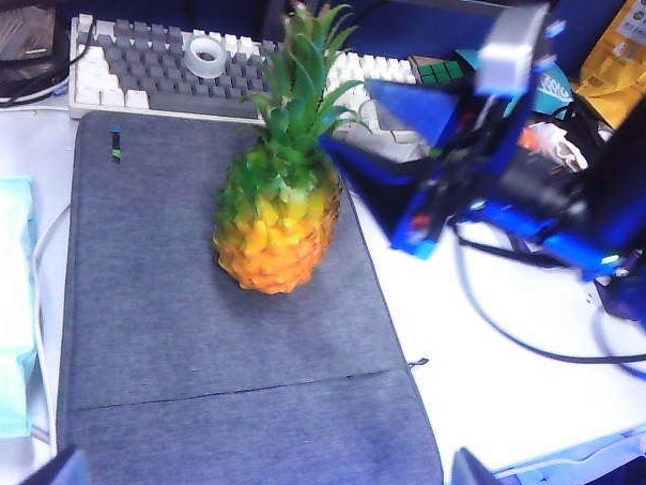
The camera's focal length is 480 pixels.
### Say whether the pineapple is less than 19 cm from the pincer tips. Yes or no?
No.

